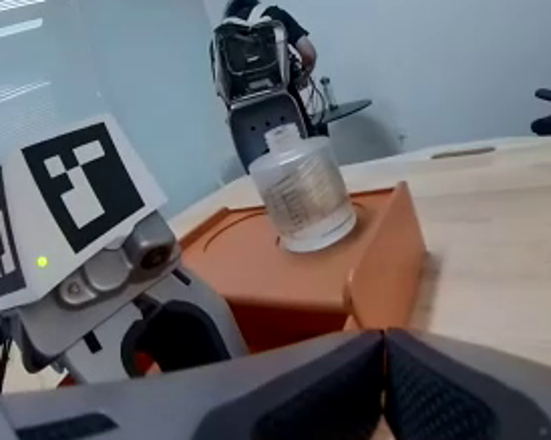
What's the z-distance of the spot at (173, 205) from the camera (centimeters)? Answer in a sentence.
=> The spot at (173, 205) has a depth from the camera of 243.1 cm.
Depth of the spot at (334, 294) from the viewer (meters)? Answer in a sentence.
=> Seen from the camera, the spot at (334, 294) lies at a depth of 0.178 m.
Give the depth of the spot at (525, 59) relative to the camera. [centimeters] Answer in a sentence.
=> Looking through the camera, the spot at (525, 59) is about 120.5 cm away.
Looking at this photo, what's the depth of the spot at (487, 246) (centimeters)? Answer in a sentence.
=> Seen from the camera, the spot at (487, 246) lies at a depth of 23.7 cm.
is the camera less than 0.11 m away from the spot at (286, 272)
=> No.
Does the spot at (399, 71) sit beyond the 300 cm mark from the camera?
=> No.
